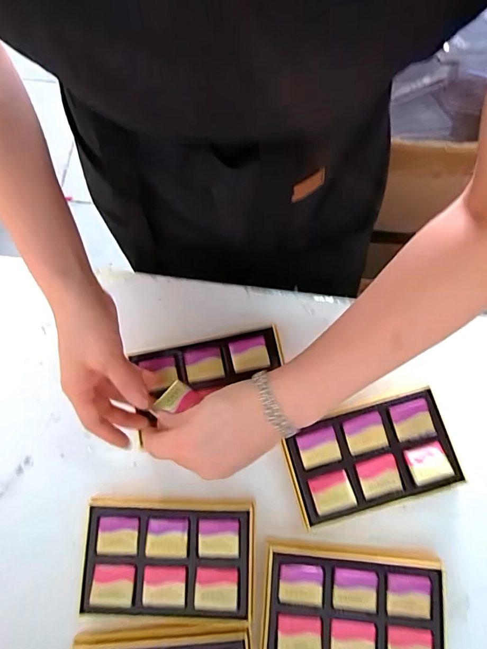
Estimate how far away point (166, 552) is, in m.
0.389
